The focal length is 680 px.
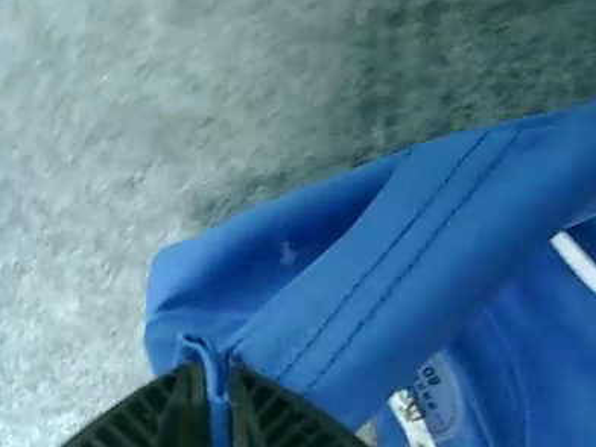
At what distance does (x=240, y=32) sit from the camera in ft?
0.722

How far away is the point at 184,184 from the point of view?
0.231 metres

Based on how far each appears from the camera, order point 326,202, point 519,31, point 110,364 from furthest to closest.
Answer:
point 110,364, point 519,31, point 326,202

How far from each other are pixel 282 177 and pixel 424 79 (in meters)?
0.054

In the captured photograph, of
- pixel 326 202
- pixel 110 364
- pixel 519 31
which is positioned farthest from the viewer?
pixel 110 364

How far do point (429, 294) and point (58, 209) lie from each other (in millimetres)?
141

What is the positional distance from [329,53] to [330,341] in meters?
0.107

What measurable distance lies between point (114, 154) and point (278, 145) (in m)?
0.056

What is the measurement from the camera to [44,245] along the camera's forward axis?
0.238 meters

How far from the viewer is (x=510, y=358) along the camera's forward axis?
221mm

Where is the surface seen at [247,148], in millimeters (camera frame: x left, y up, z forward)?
(17, 25, 227)

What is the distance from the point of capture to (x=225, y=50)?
22.1cm

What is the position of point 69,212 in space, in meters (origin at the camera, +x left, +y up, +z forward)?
(0.080, 0.004, 0.235)

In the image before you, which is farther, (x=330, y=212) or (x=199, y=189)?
(x=199, y=189)

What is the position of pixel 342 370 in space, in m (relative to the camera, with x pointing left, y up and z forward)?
(-0.010, -0.031, 0.144)

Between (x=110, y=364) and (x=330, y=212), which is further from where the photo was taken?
(x=110, y=364)

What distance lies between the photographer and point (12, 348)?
24.7 centimetres

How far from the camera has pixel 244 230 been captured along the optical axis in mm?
193

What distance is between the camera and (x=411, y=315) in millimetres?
150

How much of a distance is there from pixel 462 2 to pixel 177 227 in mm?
114

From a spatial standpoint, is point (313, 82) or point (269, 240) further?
point (313, 82)

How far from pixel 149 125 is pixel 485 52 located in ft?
0.355

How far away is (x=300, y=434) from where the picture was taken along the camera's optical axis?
0.108m
